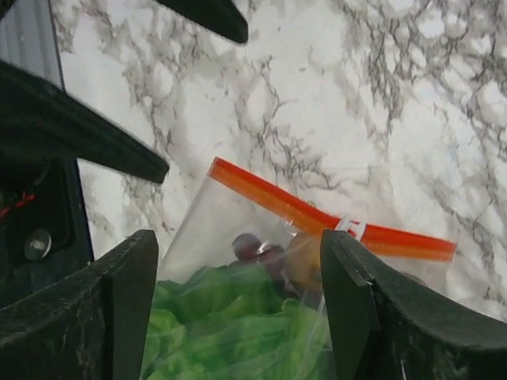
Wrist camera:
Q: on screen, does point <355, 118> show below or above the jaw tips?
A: Above
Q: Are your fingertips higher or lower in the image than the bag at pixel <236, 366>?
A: Higher
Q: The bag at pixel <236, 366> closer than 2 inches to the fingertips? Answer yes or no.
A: No
